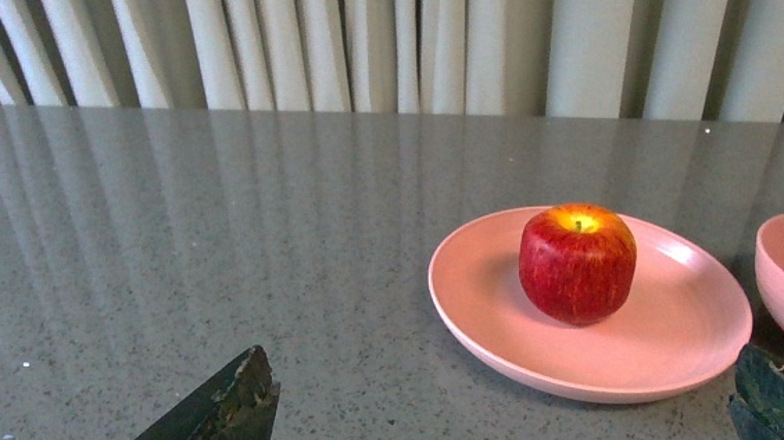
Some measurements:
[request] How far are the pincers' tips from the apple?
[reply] 21.2 centimeters
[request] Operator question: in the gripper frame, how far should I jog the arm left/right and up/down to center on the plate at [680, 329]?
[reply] Right: 13.5 centimeters, then down: 14.7 centimeters
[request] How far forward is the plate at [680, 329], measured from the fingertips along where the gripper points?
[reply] 18.4 centimeters
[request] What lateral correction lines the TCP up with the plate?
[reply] Right: 13.5 centimeters
